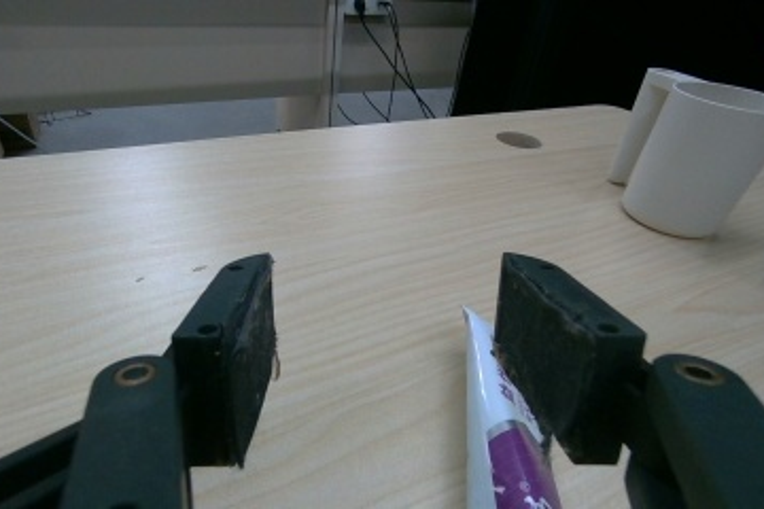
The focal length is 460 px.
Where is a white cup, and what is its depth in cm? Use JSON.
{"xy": [707, 130], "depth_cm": 30.2}
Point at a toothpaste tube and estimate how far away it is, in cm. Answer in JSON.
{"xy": [510, 476], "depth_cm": 14.8}
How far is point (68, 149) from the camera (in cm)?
189.9
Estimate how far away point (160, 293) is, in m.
0.25
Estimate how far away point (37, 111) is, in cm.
131.8
